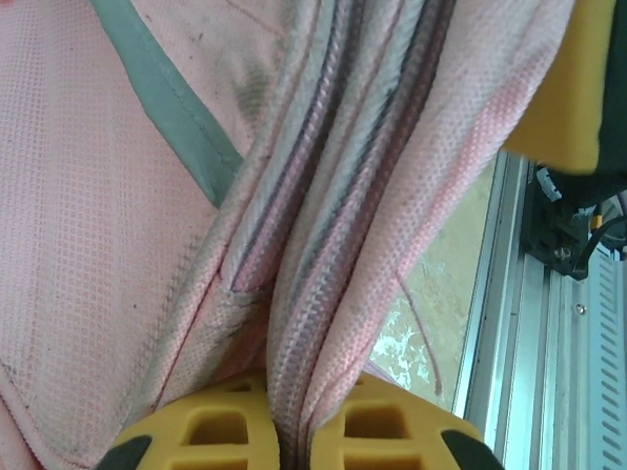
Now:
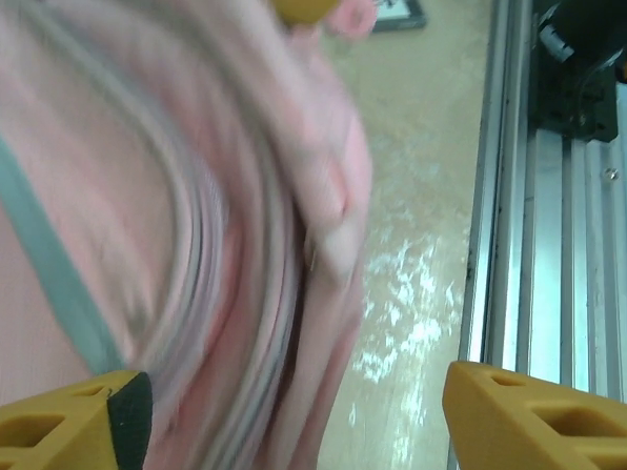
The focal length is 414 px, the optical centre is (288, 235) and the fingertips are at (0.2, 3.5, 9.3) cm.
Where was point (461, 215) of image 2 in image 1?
[458, 315]
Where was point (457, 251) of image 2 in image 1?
[451, 349]
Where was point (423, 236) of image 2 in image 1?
[424, 328]
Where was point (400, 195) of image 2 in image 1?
[412, 279]
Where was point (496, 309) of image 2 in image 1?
[474, 414]
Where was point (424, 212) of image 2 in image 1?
[428, 306]
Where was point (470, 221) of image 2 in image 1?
[465, 323]
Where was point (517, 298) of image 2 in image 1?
[497, 407]
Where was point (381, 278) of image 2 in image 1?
[384, 359]
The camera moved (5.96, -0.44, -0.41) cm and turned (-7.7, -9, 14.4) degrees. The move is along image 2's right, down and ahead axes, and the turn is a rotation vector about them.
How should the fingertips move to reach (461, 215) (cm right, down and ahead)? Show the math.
Match in image 1: (458, 315)
Lens distortion: small
Without the rotation = (458, 315) rotated by (7.7, 9, -14.4) degrees = (546, 207)
Parallax in x = 546 − 461 = 85 px
Pixels from centre = 546 − 288 = 258 px
Depth = (focal length × move right − pixels from centre × move ahead) ÷ parallax = (414 × 5.96 − 258 × (-0.41)) ÷ 85 = (2467.44 − (-105.78)) ÷ 85 = 2573.22 ÷ 85 = 30.3 cm
Right of the camera = (x − centre x) × depth ÷ focal length = (461 − 288) × 30.3 ÷ 414 = 12.7 cm
Down from the camera = (y − centre y) × depth ÷ focal length = (215 − 235) × 30.3 ÷ 414 = -1.5 cm
Offset = (right, down, depth) − fingertips = (12.7, -1.5, 30.3) − (0.2, 3.5, 9.3) = (12.5, -5.0, 21.0) cm
Between the fingers? no
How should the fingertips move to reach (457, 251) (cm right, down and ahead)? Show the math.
Match in image 1: (451, 349)
Lens distortion: small
Without the rotation = (451, 349) rotated by (7.7, 9, -14.4) degrees = (545, 244)
Parallax in x = 545 − 457 = 88 px
Pixels from centre = 545 − 288 = 257 px
Depth = (focal length × move right − pixels from centre × move ahead) ÷ parallax = (414 × 5.96 − 257 × (-0.41)) ÷ 88 = (2467.44 − (-105.37)) ÷ 88 = 2572.81 ÷ 88 = 29.2 cm
Right of the camera = (x − centre x) × depth ÷ focal length = (457 − 288) × 29.2 ÷ 414 = 11.9 cm
Down from the camera = (y − centre y) × depth ÷ focal length = (251 − 235) × 29.2 ÷ 414 = 1.1 cm
Offset = (right, down, depth) − fingertips = (11.9, 1.1, 29.2) − (0.2, 3.5, 9.3) = (11.7, -2.4, 19.9) cm
Between the fingers? no
